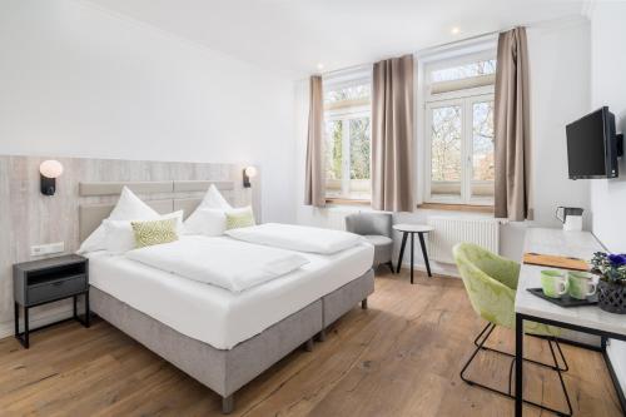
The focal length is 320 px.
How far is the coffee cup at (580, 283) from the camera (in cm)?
138.2
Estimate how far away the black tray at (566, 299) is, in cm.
135.6
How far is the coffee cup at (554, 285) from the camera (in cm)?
139.7
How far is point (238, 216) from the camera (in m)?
3.88
